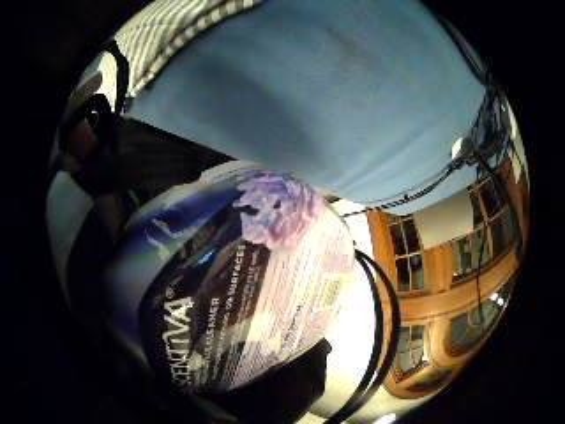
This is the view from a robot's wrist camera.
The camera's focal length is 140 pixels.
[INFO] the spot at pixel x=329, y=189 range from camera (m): 0.223
